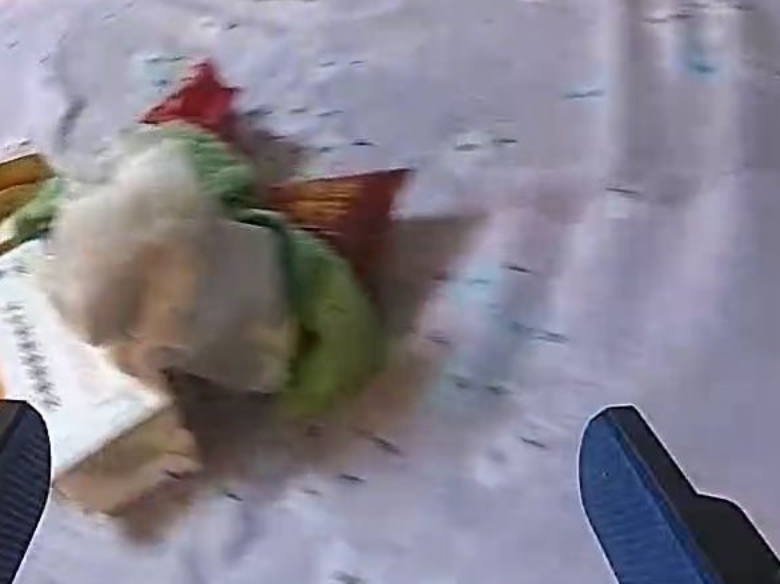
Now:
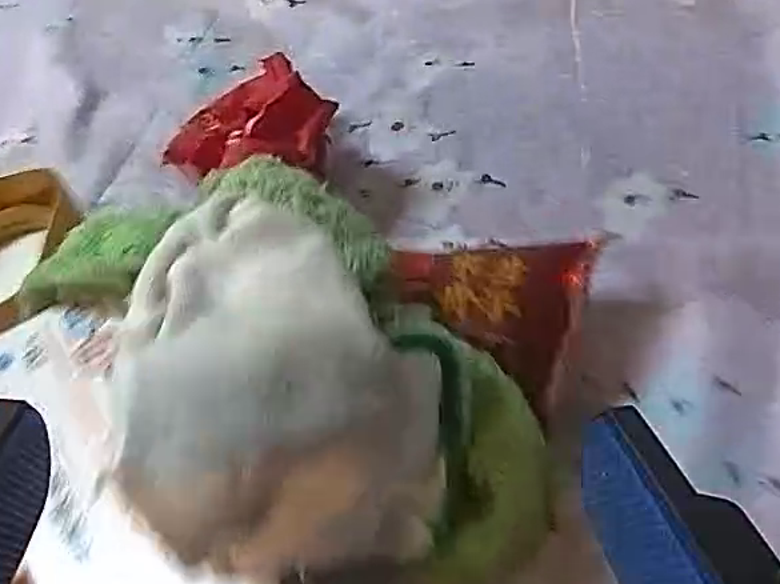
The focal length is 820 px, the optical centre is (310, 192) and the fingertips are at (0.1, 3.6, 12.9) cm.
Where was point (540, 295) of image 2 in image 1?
[369, 203]
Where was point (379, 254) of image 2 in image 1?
[243, 177]
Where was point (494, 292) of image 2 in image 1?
[332, 202]
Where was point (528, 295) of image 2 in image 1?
[359, 203]
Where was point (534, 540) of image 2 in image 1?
[361, 375]
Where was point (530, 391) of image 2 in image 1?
[358, 269]
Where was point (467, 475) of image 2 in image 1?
[306, 323]
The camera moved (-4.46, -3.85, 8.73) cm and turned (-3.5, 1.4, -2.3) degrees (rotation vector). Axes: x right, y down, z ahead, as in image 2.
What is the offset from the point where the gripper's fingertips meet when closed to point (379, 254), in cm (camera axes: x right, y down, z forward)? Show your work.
Same point in image 1: (243, 177)
Lens distortion: small
Without the rotation = (243, 177) rotated by (3.5, -1.4, 2.3) degrees = (224, 124)
Disparity in x = 224 - 379 = -155 px
Pixels from centre = 224 - 310 = -86 px
Depth = (focal length * move right - pixels from centre * move ahead) / disparity = (820 * (-4.46) - (-86) * 8.73) / (-155) = (-3657.2 - (-750.78)) / (-155) = -2906.42 / (-155) = 18.8 cm
Right of the camera = (x - centre x) * depth / focal length = (379 - 310) * 18.8 / 820 = 1.6 cm
Down from the camera = (y - centre y) * depth / focal length = (254 - 192) * 18.8 / 820 = 1.4 cm
Offset = (right, down, depth) - fingertips = (1.6, 1.4, 18.8) - (0.1, 3.6, 12.9) = (1.5, -2.2, 5.9) cm
Between the fingers? no
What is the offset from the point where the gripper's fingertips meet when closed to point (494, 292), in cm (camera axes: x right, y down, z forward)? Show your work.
Same point in image 1: (332, 202)
Lens distortion: small
Without the rotation = (332, 202) rotated by (3.5, -1.4, 2.3) degrees = (313, 152)
Disparity in x = 313 - 494 = -181 px
Pixels from centre = 313 - 310 = 3 px
Depth = (focal length * move right - pixels from centre * move ahead) / disparity = (820 * (-4.46) - 3 * 8.73) / (-181) = (-3657.2 - 26.19) / (-181) = -3683.39 / (-181) = 20.4 cm
Right of the camera = (x - centre x) * depth / focal length = (494 - 310) * 20.4 / 820 = 4.6 cm
Down from the camera = (y - centre y) * depth / focal length = (292 - 192) * 20.4 / 820 = 2.5 cm
Offset = (right, down, depth) - fingertips = (4.6, 2.5, 20.4) - (0.1, 3.6, 12.9) = (4.5, -1.1, 7.5) cm
Between the fingers? no
